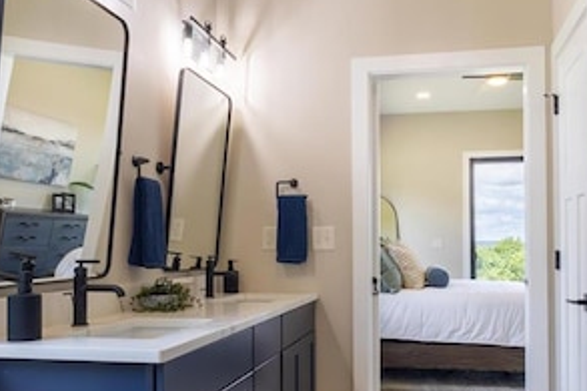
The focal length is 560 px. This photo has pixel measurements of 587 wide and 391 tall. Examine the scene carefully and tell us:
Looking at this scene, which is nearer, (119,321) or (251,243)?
(119,321)

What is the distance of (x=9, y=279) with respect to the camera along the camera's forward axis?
5.39 feet

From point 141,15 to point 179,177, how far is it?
714mm

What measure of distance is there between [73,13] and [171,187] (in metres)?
0.89

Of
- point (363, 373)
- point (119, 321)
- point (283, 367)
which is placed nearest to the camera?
point (119, 321)

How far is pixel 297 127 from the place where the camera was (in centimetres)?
311

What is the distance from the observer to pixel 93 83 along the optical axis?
205cm

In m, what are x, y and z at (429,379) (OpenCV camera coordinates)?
(1.15, 1.56, 4.49)

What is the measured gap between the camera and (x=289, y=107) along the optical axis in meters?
3.13

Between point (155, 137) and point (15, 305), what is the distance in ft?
3.90

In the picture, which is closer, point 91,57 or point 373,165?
point 91,57

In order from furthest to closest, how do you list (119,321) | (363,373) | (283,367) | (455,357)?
(455,357), (363,373), (283,367), (119,321)

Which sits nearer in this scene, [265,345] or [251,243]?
[265,345]

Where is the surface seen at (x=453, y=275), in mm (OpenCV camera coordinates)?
(1978, 1001, 6641)

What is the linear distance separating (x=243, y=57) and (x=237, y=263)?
1.17m

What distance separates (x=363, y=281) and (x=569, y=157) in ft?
3.83

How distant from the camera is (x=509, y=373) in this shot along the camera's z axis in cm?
444

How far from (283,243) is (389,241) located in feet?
7.91

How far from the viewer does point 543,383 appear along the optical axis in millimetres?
2648

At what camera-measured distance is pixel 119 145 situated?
217 cm

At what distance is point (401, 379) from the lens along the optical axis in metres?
4.53

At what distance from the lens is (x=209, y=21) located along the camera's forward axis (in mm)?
3200

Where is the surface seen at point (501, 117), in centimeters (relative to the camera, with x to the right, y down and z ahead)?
(252, -92, 664)
